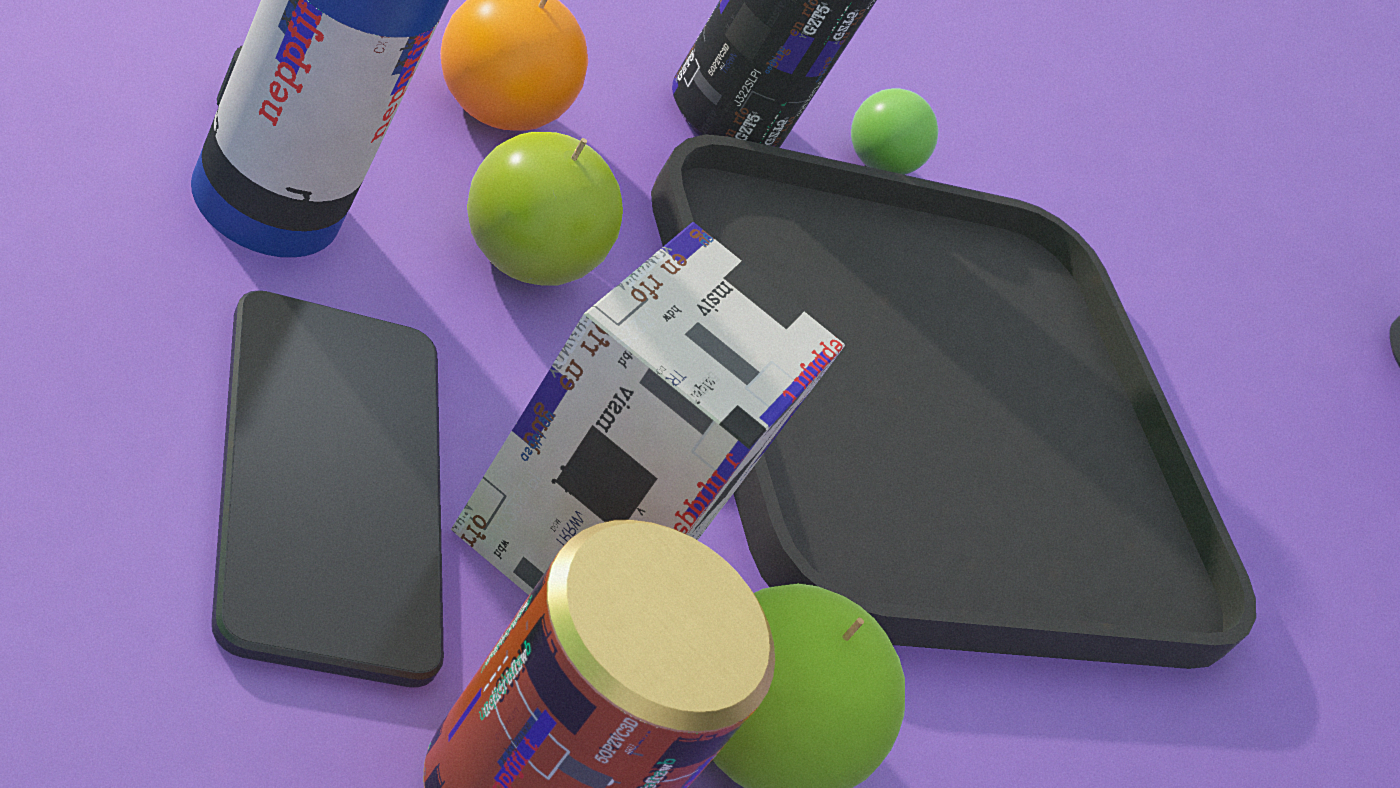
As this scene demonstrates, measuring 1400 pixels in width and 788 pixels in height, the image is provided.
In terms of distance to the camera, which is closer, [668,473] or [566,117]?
[668,473]

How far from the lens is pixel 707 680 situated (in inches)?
22.71

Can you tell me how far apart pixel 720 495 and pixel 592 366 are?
2.68 inches

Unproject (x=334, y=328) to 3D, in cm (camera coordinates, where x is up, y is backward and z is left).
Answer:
(2.4, -74.5, 13.6)

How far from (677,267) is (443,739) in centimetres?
17.5

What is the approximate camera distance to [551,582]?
0.578 meters

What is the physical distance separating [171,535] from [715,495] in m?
0.180

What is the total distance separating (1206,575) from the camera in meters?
0.899

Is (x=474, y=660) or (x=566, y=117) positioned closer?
(x=474, y=660)

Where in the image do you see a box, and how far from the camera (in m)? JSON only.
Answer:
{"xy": [649, 408], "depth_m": 0.647}

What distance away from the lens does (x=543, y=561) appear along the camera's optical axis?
0.703 metres

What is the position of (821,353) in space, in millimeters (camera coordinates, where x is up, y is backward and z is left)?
(14, -683, -41)

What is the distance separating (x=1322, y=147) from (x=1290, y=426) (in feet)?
0.967

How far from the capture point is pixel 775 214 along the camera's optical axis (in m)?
0.928

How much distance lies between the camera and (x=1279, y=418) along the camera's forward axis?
1018mm

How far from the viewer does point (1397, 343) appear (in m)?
1.107

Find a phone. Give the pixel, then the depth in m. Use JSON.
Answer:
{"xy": [330, 494], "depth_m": 0.693}

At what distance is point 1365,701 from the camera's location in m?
0.897

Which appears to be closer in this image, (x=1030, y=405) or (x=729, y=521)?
(x=729, y=521)
